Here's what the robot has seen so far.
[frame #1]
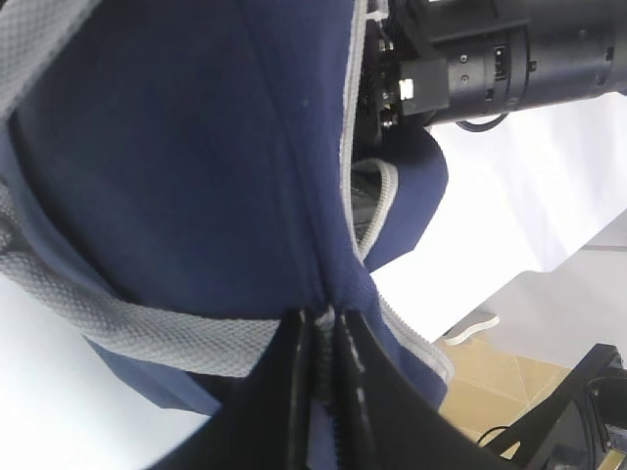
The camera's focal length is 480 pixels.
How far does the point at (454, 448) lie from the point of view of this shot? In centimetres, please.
6.5 cm or so.
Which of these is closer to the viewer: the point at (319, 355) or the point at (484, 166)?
That's the point at (319, 355).
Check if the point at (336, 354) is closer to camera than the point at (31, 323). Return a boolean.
true
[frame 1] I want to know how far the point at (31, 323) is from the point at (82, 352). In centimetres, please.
My estimate is 3.2 cm.
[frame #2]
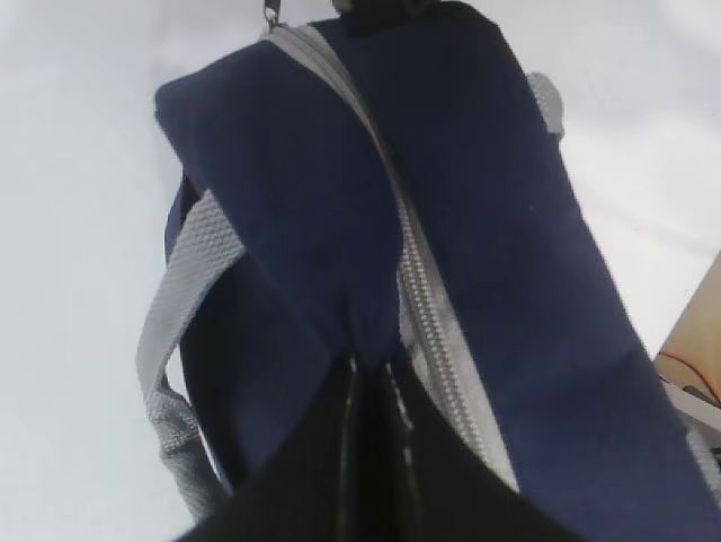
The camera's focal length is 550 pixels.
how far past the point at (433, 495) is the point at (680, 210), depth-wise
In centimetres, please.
by 34.1 cm
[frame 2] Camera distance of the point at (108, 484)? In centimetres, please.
Estimated at 35.5 cm.
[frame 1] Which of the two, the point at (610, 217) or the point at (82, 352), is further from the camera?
It's the point at (610, 217).
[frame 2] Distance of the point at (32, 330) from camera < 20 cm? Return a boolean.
false
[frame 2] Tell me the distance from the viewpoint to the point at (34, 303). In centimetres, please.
Looks like 37.0 cm.
